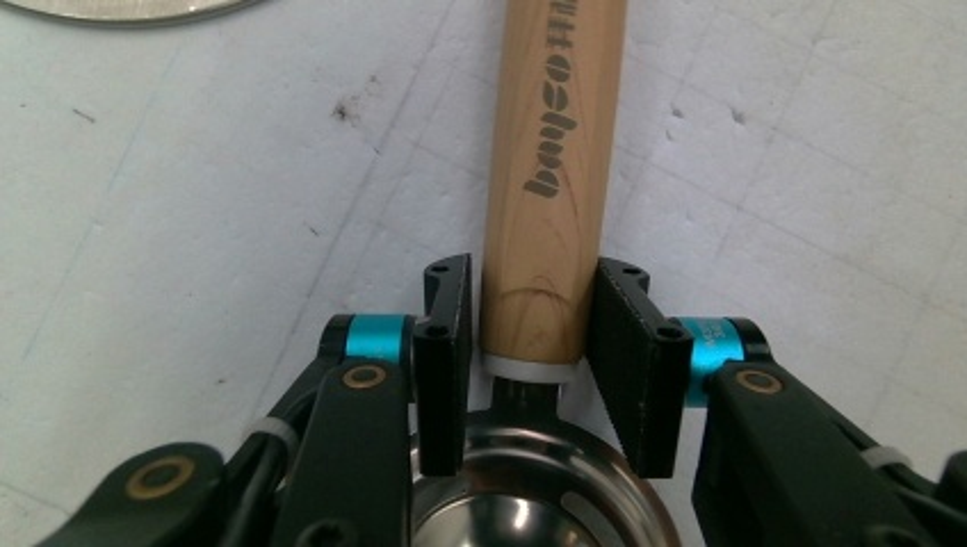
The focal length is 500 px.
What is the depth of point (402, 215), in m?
0.112
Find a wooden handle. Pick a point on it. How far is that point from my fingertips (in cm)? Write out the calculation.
Where the fingertips would meet: pixel (526, 306), depth: about 11.4 cm
Wooden handle: pixel (566, 33), depth: about 8.0 cm
Ahead = object depth - fingertip depth = 8.0 - 11.4 = -3.4 cm
Right of the fingertips: about 0.4 cm
Down from the fingertips: about -4.7 cm
Distance = sqrt(ahead^2 + right^2 + down^2) = sqrt((-3.4)^2 + 0.4^2 + (-4.7)^2) = 5.8 cm
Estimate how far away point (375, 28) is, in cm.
11.2
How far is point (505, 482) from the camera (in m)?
0.090
